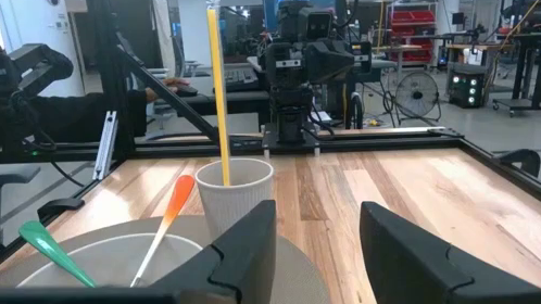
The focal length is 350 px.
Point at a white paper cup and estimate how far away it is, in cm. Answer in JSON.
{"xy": [230, 201], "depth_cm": 34.3}
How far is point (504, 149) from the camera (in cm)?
313.2
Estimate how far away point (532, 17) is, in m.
3.797
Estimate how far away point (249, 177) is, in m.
0.405
